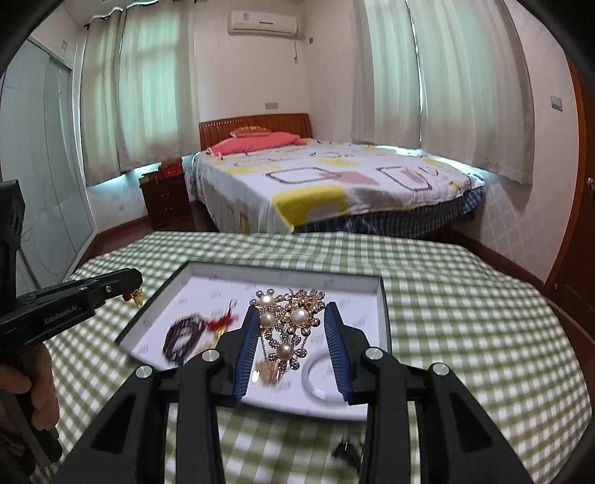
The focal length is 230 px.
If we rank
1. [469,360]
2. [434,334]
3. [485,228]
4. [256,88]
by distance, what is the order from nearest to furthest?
1. [469,360]
2. [434,334]
3. [485,228]
4. [256,88]

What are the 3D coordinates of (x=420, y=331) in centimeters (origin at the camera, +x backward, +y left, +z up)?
(-26.1, -17.6, -10.2)

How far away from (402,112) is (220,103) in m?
1.900

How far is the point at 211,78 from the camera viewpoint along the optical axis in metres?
1.853

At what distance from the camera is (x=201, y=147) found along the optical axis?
2.118m

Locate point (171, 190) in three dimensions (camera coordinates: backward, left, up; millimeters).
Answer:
(-1916, 1146, 626)

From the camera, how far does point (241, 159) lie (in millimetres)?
1419

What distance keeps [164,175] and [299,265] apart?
2053mm

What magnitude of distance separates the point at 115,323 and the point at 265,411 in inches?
11.77

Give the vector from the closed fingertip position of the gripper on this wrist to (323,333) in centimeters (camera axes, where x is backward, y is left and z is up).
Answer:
(-14.7, -4.0, -6.2)

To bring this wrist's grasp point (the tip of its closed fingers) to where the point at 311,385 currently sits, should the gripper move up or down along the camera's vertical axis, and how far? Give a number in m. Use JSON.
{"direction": "down", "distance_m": 0.099}

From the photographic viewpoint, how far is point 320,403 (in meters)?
0.196

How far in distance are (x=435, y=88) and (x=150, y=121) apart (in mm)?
2563

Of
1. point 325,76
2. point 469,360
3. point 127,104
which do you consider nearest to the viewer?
point 469,360

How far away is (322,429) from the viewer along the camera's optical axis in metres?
0.172

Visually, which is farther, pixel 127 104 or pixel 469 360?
pixel 127 104

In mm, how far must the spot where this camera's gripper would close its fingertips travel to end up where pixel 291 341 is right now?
13

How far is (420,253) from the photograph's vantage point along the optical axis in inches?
17.92

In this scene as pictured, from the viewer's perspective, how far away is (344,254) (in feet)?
1.551

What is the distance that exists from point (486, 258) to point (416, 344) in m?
1.540

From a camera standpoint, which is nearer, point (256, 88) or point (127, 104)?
point (127, 104)

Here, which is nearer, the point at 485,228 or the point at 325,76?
the point at 485,228

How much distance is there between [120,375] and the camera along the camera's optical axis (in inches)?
8.34

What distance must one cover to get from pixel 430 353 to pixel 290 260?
0.277 metres

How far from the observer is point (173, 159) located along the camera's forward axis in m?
1.904

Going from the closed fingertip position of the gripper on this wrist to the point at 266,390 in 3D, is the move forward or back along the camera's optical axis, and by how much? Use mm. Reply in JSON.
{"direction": "forward", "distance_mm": 83}

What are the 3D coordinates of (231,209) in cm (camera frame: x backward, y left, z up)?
(-89.8, 24.1, 18.7)
